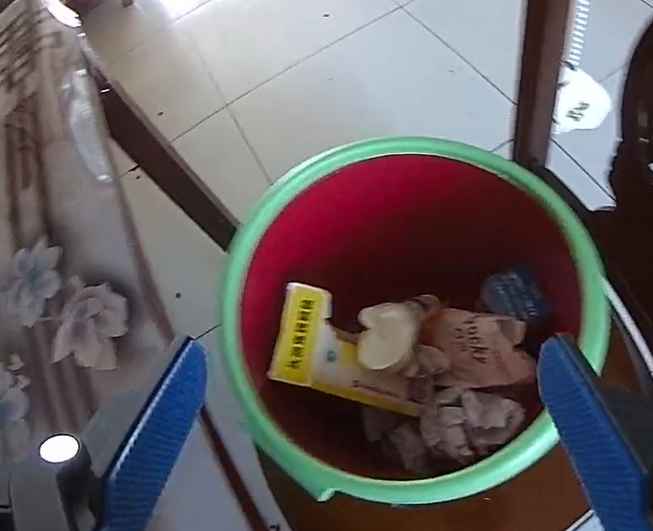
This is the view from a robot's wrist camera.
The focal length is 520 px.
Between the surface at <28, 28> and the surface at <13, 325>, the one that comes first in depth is the surface at <13, 325>.
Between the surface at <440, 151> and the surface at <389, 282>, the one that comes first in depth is the surface at <440, 151>.
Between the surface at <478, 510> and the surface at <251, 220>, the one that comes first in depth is the surface at <251, 220>.
